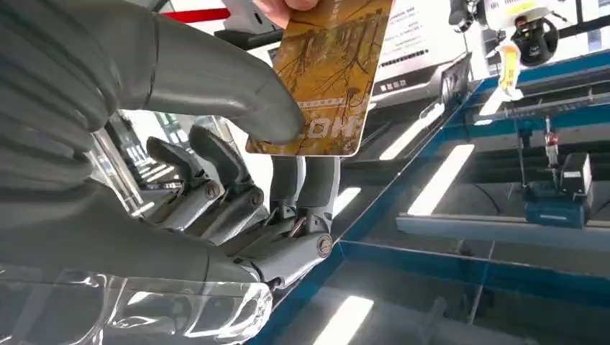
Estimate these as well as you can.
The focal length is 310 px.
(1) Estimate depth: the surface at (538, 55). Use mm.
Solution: 1661
